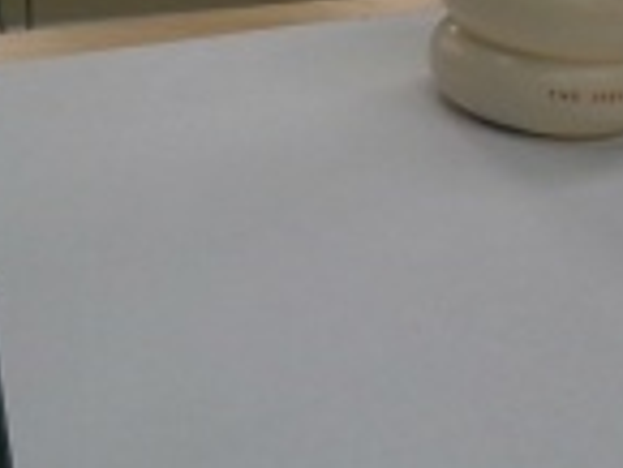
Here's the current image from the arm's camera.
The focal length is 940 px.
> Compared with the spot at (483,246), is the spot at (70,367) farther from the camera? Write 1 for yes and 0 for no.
0
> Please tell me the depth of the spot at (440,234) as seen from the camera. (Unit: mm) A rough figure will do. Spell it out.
three hundred eleven millimetres
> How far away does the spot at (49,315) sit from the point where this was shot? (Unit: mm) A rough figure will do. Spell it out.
two hundred fifty-nine millimetres
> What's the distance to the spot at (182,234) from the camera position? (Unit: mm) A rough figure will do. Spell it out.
three hundred two millimetres
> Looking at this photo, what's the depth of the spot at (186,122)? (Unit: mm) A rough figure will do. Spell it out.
three hundred seventy-nine millimetres
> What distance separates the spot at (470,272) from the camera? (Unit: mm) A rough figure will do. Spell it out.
two hundred ninety millimetres
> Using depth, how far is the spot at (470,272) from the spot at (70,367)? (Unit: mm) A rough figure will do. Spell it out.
one hundred twenty-four millimetres
